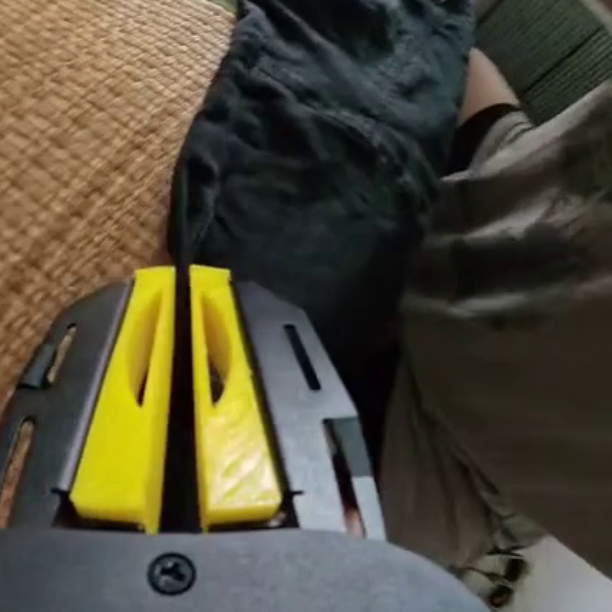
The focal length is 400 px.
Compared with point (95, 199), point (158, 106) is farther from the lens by 1 in.
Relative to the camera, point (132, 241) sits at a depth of 7 in.
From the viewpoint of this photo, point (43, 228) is 6 in away.
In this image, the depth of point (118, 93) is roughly 8 in.
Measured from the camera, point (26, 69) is 7 in away.
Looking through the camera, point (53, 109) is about 7 in away.
